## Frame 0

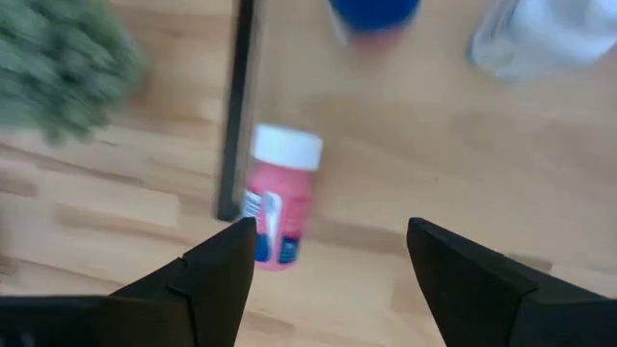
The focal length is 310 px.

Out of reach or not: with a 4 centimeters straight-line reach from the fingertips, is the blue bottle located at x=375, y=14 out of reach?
Yes.
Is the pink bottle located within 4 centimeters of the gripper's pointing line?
Yes.
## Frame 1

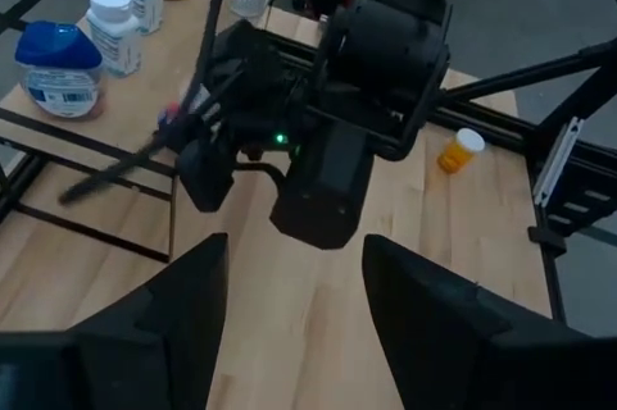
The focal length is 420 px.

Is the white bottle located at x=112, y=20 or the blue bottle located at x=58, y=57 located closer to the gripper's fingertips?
The blue bottle.
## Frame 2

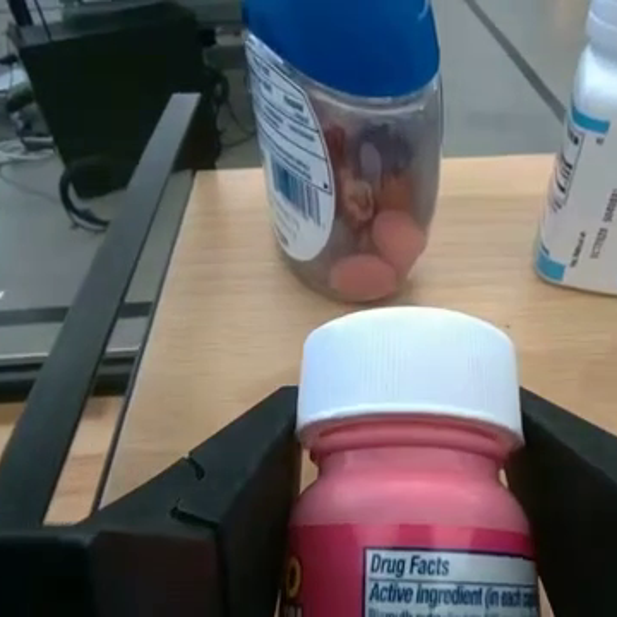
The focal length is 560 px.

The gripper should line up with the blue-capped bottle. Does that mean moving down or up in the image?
Up.
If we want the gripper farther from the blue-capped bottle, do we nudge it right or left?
Right.
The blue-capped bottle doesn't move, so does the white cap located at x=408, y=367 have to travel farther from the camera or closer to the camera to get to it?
Farther.
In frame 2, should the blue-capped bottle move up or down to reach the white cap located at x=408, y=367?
Down.
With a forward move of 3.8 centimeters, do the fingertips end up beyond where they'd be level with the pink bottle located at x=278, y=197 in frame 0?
No.
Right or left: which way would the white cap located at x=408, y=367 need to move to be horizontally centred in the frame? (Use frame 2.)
Left.
